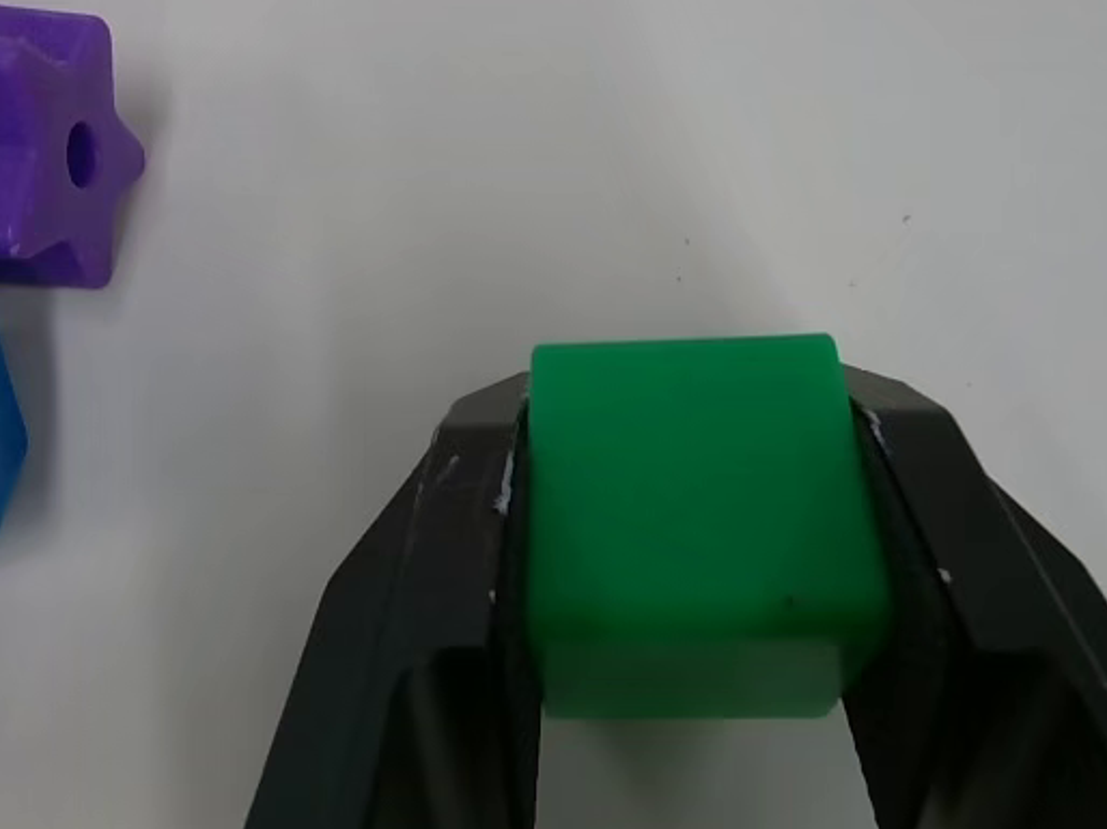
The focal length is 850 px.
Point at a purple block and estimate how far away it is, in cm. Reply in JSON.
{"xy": [18, 158], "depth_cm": 9.1}
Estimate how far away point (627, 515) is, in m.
0.071
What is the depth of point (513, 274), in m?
0.118
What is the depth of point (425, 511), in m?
0.065
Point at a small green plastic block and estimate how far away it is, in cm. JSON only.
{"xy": [707, 582], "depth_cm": 6.7}
